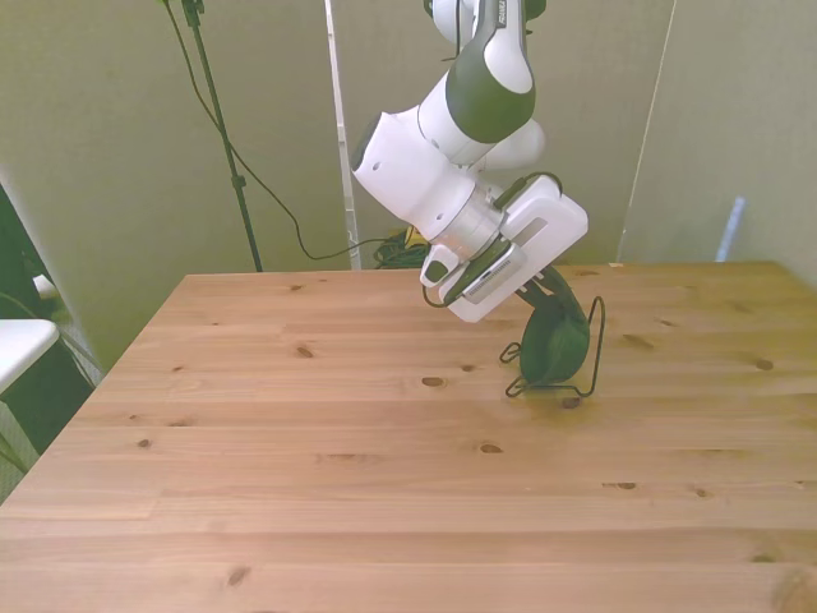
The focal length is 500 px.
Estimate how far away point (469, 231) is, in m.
0.552
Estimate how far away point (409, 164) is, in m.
0.528
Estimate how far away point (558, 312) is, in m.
0.628
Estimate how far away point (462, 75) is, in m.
0.501
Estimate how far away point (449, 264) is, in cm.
58.9
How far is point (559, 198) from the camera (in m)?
0.543
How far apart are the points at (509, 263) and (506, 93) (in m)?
0.187
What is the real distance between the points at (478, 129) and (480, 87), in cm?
4.2
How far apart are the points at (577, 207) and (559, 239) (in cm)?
3.9
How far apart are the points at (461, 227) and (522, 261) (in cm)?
9.0
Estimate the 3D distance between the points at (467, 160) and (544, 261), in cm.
14.6
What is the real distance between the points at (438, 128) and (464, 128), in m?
0.035
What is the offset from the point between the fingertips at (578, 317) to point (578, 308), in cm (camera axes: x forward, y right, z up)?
-1.6, -0.5, 1.1
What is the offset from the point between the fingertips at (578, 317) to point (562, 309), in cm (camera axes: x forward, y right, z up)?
-1.2, -2.5, 1.0
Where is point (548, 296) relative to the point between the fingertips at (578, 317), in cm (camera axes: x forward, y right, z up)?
-1.5, -4.3, 2.6
